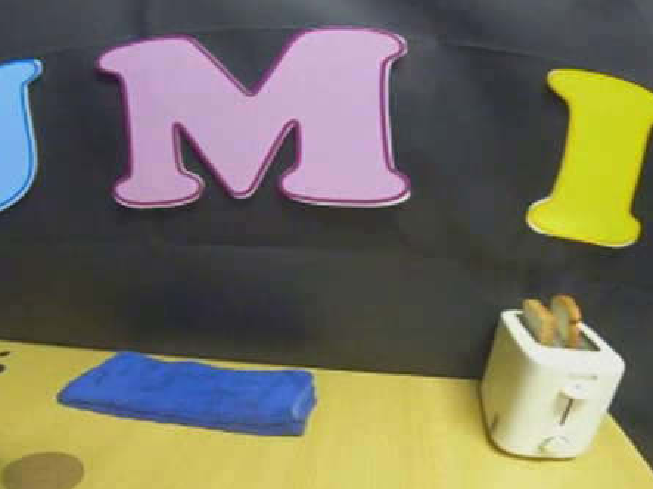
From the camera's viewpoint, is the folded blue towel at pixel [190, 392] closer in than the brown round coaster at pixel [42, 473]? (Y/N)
N

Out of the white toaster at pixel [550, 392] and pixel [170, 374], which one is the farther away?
pixel [170, 374]

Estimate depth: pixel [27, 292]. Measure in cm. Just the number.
65.9

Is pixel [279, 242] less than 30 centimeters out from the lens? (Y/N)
N

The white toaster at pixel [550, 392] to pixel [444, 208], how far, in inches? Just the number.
11.0

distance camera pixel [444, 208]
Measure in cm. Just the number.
58.9

